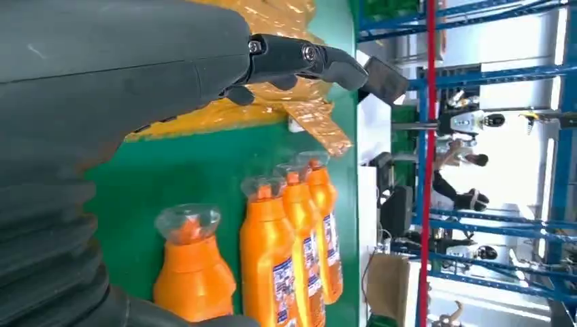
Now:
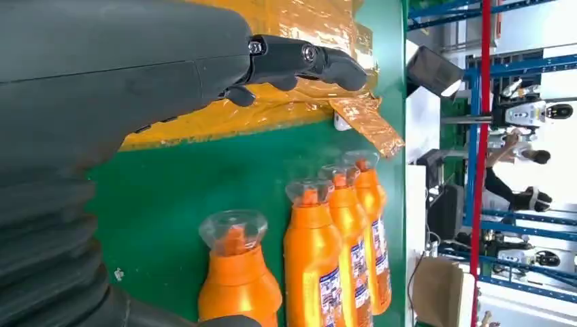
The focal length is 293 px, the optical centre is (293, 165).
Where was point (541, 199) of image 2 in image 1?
[480, 200]
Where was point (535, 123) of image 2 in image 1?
[475, 130]
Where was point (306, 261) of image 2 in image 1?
[260, 252]
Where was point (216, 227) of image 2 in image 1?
[171, 218]
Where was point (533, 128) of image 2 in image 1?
[473, 135]
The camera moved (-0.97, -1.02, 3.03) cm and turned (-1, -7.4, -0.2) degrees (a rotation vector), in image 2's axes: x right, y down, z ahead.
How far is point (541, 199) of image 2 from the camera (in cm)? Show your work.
In image 1: (480, 200)
Lens distortion: small
Without the rotation = (480, 200) rotated by (1, 7.4, 0.2) degrees = (538, 199)
Parallax in x = 538 - 541 = -3 px, too small to triangulate
Depth by eye: about 218.9 cm
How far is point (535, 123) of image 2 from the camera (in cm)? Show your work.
In image 1: (475, 130)
Lens distortion: small
Without the rotation = (475, 130) rotated by (1, 7.4, 0.2) degrees = (533, 122)
Parallax in x = 533 - 535 = -2 px, too small to triangulate
Depth by eye: about 332.7 cm
